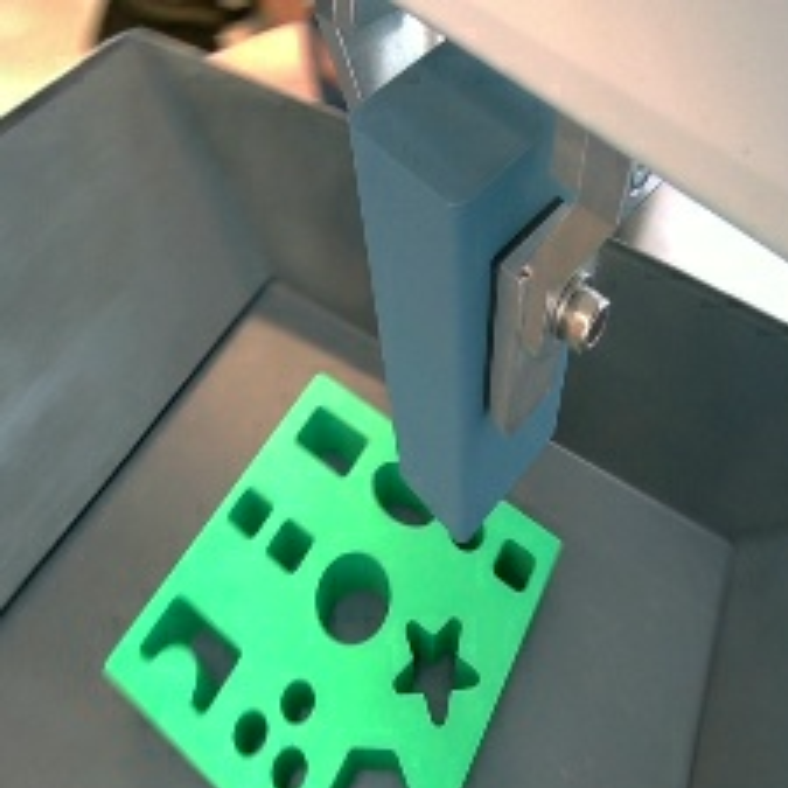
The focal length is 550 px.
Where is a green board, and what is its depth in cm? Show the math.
Pixel: (323, 653)
Opposite edges: (193, 540), (478, 743)
Size in pixels = √((478 − 193)² + (743 − 540)²) = 350 px
Physical size ≈ 22.9 cm
Distance from the camera = focal length × physical size / size in pixels = 550 × 22.9 / 350 = 36.0 cm
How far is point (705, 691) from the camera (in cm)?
41.2
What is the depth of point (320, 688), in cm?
35.6
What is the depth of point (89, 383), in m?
0.466
